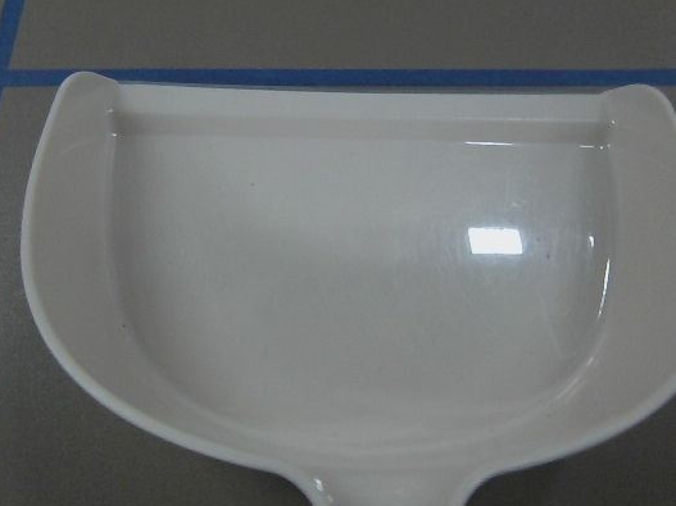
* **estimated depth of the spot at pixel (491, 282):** 231 mm
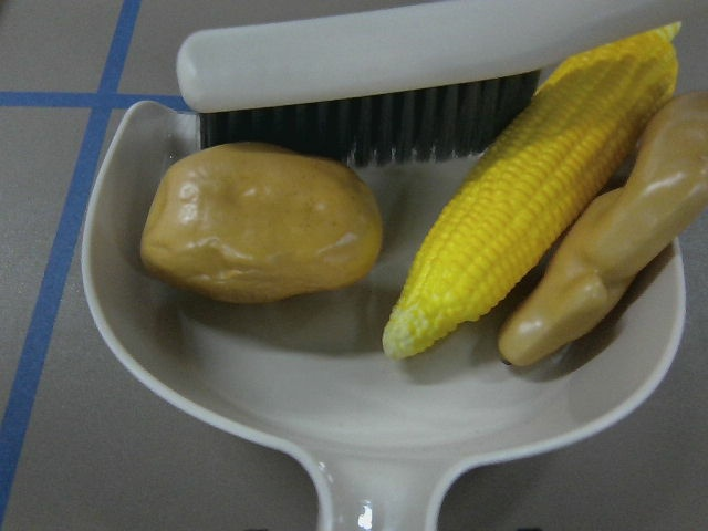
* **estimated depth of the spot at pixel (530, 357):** 208 mm
